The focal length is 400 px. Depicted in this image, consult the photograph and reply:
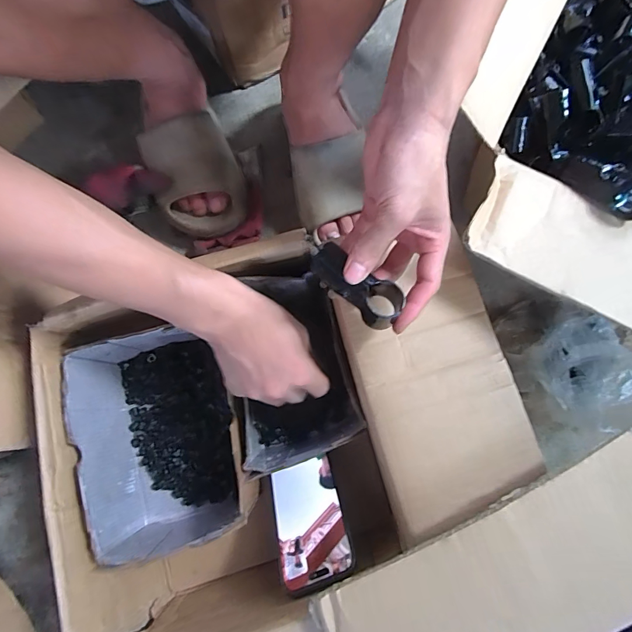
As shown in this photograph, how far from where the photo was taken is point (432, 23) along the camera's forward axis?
262 millimetres

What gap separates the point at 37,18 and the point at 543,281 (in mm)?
402

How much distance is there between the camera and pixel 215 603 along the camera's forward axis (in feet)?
1.320

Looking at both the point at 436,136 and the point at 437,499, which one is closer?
the point at 436,136

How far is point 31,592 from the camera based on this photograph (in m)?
0.477

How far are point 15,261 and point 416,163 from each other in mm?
287

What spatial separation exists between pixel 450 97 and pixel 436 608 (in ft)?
1.230

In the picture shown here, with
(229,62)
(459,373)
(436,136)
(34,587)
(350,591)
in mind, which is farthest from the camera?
(229,62)

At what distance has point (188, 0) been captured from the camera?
1.600 ft

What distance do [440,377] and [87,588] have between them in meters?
0.374

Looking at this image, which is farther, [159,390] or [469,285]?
[159,390]

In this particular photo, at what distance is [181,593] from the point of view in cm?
46.1

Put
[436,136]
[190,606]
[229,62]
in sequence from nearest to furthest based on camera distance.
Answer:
[436,136] < [190,606] < [229,62]

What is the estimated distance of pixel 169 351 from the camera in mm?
479

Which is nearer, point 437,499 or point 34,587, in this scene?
point 437,499

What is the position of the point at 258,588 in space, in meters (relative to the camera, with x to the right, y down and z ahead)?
(-0.054, 0.264, 0.389)

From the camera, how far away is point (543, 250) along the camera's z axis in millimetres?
331

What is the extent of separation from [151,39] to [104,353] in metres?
0.332

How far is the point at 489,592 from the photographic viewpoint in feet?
0.961

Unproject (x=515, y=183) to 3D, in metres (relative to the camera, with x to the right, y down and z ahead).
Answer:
(0.193, -0.128, 0.367)

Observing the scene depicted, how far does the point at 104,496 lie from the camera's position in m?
0.408

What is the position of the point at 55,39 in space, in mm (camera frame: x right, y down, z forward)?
(-178, -191, 288)

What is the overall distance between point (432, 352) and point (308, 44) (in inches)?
12.23
